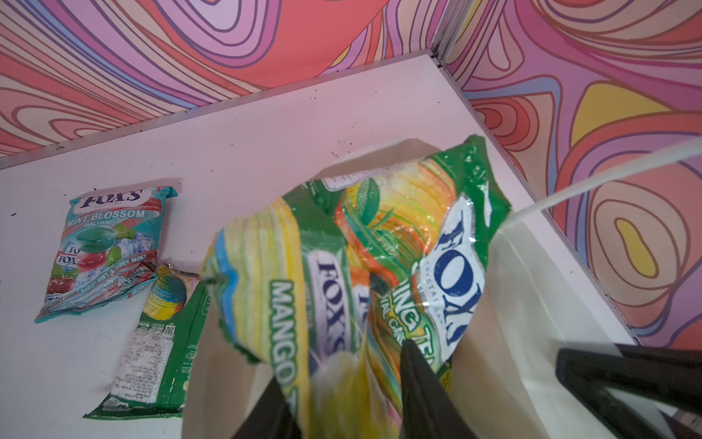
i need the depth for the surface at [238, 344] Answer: Roughly 66 mm.
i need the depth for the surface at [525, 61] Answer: Roughly 451 mm.
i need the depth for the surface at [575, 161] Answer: Roughly 435 mm.
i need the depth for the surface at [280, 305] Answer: Roughly 68 mm.
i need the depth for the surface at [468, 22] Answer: Roughly 525 mm.
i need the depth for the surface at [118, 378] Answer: Roughly 280 mm.
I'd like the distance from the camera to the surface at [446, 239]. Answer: About 118 mm.
